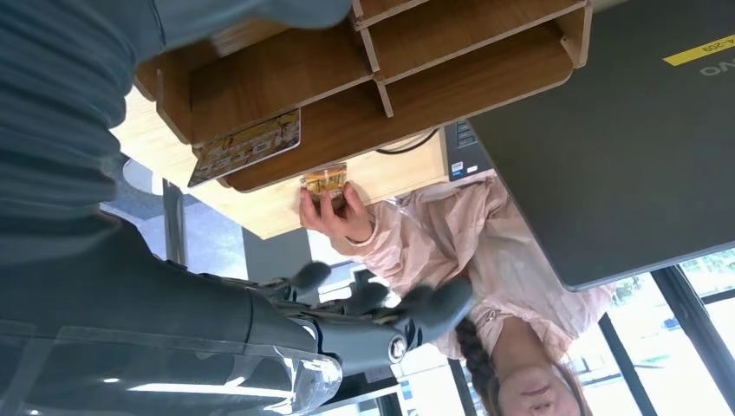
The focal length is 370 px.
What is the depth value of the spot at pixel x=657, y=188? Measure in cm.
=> roughly 20.3 centimetres
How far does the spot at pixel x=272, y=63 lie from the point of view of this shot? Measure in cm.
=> roughly 19.9 centimetres
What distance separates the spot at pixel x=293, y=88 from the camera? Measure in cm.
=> roughly 18.9 centimetres
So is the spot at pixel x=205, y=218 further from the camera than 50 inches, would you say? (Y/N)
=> Y
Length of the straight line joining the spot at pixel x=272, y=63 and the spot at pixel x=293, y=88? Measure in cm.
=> roughly 2.4 centimetres
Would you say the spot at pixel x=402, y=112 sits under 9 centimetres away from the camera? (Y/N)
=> N
